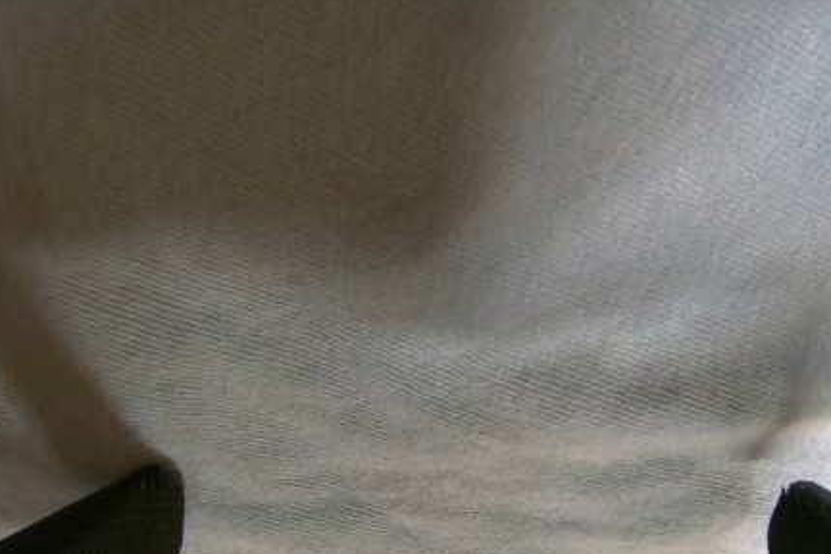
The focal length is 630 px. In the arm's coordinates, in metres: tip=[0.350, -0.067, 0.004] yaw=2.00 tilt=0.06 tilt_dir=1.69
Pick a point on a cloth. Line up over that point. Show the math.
Cloth: at (528, 239)
Where the gripper would land: (472, 469)
Offset right in the image: about 0.007 m
Offset up in the image: about 0.042 m
Image right, in the arm's axes = (cos(yaw), sin(yaw)) = (cos(2.00), sin(2.00)) = (-0.416, 0.909)
Image up, in the arm's axes = (-sin(yaw), cos(yaw)) = (-0.909, -0.416)
Move = offset right * image right + offset up * image up = 0.007 * (-0.416, 0.909) + 0.042 * (-0.909, -0.416) = (-0.041, -0.011) m
New position = tip + move = (0.350, -0.067) + (-0.041, -0.011) = (0.309, -0.078) m
Length of the move = sqrt((-0.041)^2 + (-0.011)^2) = 0.042 m
Lined up already (within 0.02 m)? 0.042 >= 0.02, so no
